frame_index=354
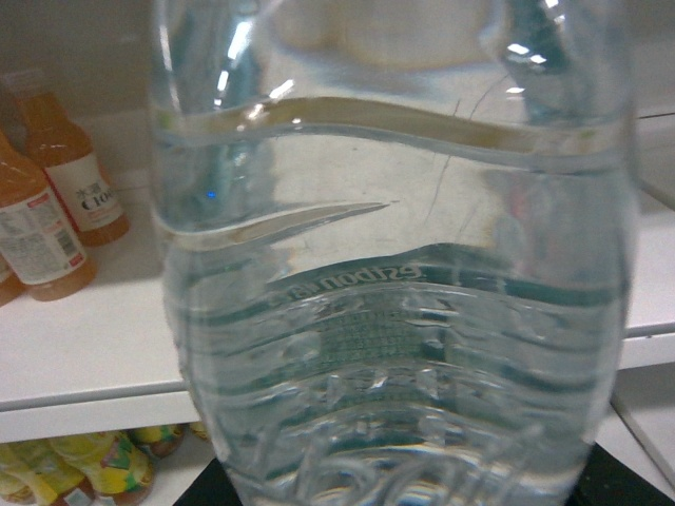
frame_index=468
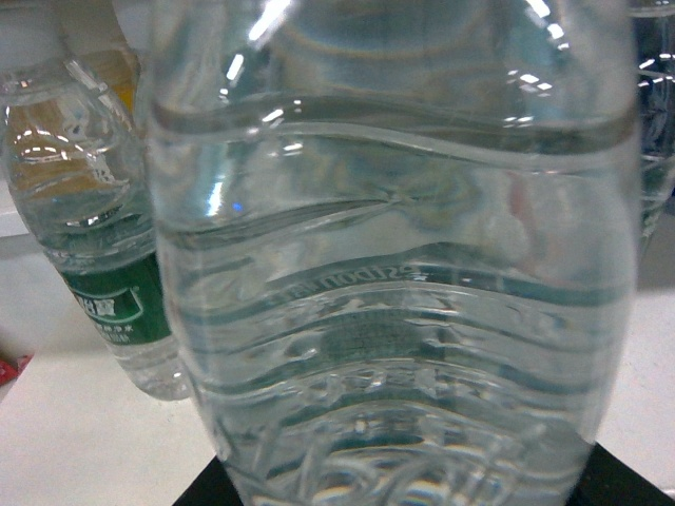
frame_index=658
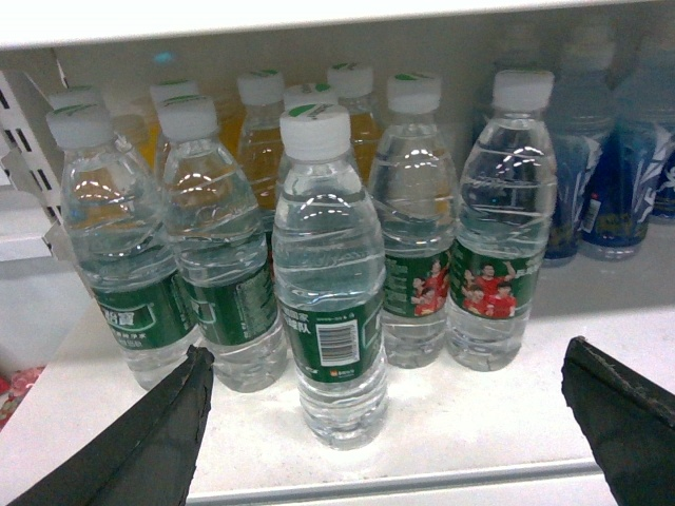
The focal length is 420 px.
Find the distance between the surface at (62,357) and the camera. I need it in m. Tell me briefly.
The depth at the surface at (62,357) is 0.395 m.
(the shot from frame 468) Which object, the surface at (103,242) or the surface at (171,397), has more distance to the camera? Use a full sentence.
Comparing how far the surface at (103,242) and the surface at (171,397) are from the camera, the farther is the surface at (171,397).
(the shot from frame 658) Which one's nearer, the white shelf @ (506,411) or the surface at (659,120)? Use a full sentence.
Between the white shelf @ (506,411) and the surface at (659,120), the one more in the foreground is the white shelf @ (506,411).
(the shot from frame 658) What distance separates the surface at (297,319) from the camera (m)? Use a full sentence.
The camera sees the surface at (297,319) at a depth of 0.226 m.
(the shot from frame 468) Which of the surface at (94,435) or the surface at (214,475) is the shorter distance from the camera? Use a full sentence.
In the comparison between the surface at (94,435) and the surface at (214,475), the closer to the camera is the surface at (214,475).
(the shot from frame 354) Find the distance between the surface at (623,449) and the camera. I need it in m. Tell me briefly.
The surface at (623,449) sits 0.545 m from the camera.
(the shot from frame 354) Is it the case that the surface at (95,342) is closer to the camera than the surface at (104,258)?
Yes.
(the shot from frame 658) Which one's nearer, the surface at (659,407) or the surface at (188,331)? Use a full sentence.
The surface at (659,407) and the surface at (188,331) differ in depth, and the closer of them is the surface at (659,407).
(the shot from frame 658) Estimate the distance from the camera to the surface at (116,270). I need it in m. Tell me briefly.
The depth at the surface at (116,270) is 0.269 m.
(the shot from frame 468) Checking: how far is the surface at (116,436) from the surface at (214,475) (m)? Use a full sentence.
The surface at (214,475) lies at a distance from the surface at (116,436) of about 0.249 m.
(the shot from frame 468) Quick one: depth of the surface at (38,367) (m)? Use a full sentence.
Looking through the camera, the surface at (38,367) is about 0.318 m away.
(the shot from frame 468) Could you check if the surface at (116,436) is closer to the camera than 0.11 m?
No.
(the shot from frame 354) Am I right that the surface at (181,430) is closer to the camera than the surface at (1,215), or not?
No.
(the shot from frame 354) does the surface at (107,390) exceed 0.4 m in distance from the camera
No.
